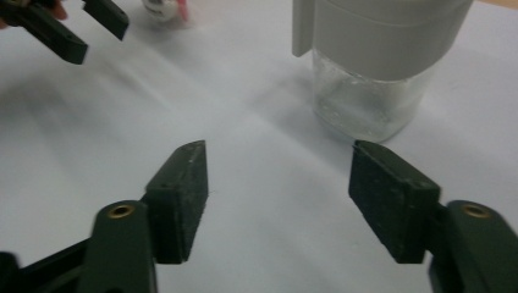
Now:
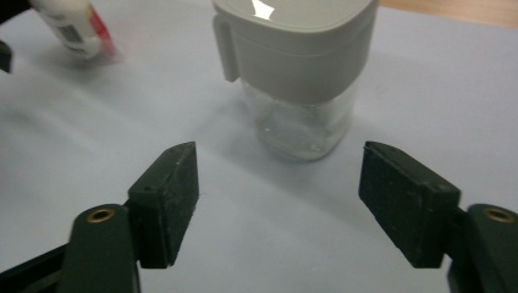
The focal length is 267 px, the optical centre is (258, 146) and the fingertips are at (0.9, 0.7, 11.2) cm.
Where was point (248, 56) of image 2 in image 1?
[329, 22]
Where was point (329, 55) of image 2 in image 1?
[417, 27]
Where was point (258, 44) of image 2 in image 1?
[343, 9]
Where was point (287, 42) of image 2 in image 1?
[376, 7]
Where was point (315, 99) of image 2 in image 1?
[390, 75]
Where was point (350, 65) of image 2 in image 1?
[434, 44]
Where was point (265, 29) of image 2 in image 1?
out of view
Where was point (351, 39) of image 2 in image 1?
[446, 13]
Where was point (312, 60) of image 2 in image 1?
[397, 30]
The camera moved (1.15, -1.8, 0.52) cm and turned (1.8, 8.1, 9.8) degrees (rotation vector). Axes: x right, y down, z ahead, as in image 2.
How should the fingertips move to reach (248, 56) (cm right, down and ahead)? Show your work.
In image 1: (329, 22)
Lens distortion: small
Without the rotation = (329, 22) rotated by (-1.8, -8.1, -9.8) degrees = (269, 28)
Parallax in y = 28 - 56 = -28 px
Pixels from centre = 28 - 146 = -118 px
Depth = (focal length * move down - pixels from centre * move ahead) / parallax = (267 * (-1.8) - (-118) * 0.52) / (-28) = (-480.6 - (-61.36)) / (-28) = -419.24 / (-28) = 15.0 cm
Right of the camera = (x - centre x) * depth / focal length = (248 - 258) * 15.0 / 267 = -0.6 cm
Down from the camera = (y - centre y) * depth / focal length = (56 - 146) * 15.0 / 267 = -5.1 cm
Offset = (right, down, depth) - fingertips = (-0.6, -5.1, 15.0) - (0.9, 0.7, 11.2) = (-1.5, -5.8, 3.8) cm
Would closing now pinch that exact spot? no
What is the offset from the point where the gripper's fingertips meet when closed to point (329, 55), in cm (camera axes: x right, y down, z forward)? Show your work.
In image 1: (417, 27)
Lens distortion: small
Without the rotation = (417, 27) rotated by (-1.8, -8.1, -9.8) degrees = (348, 24)
Parallax in y = 24 - 55 = -31 px
Pixels from centre = 24 - 146 = -122 px
Depth = (focal length * move down - pixels from centre * move ahead) / parallax = (267 * (-1.8) - (-122) * 0.52) / (-31) = (-480.6 - (-63.44)) / (-31) = -417.16 / (-31) = 13.5 cm
Right of the camera = (x - centre x) * depth / focal length = (329 - 258) * 13.5 / 267 = 3.6 cm
Down from the camera = (y - centre y) * depth / focal length = (55 - 146) * 13.5 / 267 = -4.6 cm
Offset = (right, down, depth) - fingertips = (3.6, -4.6, 13.5) - (0.9, 0.7, 11.2) = (2.7, -5.3, 2.3) cm
Would closing now pinch that exact spot? no
